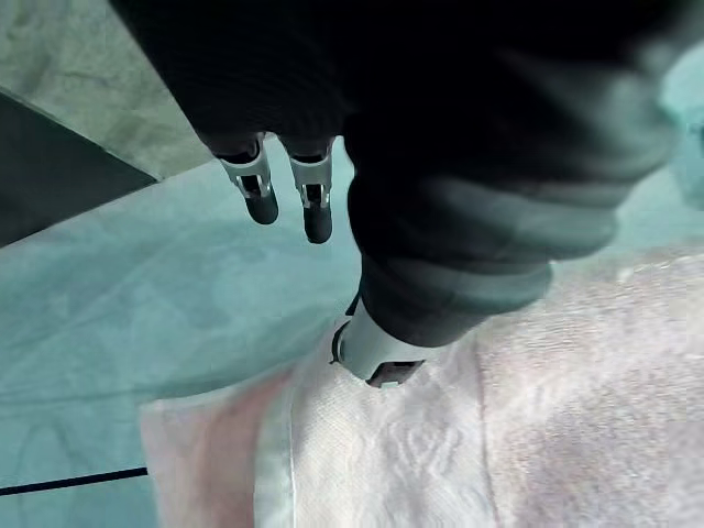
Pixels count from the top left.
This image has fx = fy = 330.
In this photo, of point (369, 329) and point (494, 488), the one closer to the camera is point (369, 329).
The difference in camera distance, point (143, 70) minus point (484, 282), is 8cm.
Between point (679, 259) and point (248, 97), the object deeper in the scene is point (679, 259).
Point (554, 483) appears at a camera distance of 15cm.
